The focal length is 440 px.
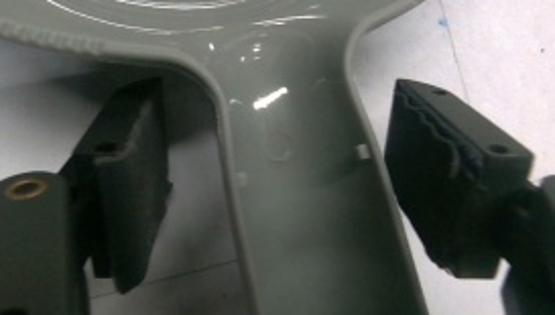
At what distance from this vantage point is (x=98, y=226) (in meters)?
0.07

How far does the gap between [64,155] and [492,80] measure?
0.12m

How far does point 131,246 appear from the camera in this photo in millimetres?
70

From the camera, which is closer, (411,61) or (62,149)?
(62,149)

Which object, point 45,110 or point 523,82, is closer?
point 45,110

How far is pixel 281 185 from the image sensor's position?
8.8 centimetres

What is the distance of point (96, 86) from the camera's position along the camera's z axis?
9.5cm

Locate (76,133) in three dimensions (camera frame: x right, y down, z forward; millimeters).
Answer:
(-47, -6, 99)

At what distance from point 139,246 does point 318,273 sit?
3.3 cm

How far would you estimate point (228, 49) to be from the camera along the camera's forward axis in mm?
96

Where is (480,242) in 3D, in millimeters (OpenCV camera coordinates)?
(34, 14, 76)

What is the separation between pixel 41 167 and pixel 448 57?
0.11 meters

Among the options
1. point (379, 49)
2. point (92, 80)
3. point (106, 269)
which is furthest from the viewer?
point (379, 49)

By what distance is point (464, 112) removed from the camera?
0.08 metres

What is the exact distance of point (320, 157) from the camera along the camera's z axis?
9.0 cm

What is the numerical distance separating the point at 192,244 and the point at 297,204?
0.03m

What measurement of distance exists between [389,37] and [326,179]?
2.19 inches

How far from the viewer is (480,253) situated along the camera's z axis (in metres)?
0.08

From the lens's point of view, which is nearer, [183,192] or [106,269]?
[106,269]

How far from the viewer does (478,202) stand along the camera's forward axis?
0.238 ft

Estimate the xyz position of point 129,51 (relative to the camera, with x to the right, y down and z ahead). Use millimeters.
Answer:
(-27, -19, 77)

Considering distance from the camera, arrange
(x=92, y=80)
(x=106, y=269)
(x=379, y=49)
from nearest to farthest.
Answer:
(x=106, y=269)
(x=92, y=80)
(x=379, y=49)

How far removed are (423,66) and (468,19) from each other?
2.1 centimetres
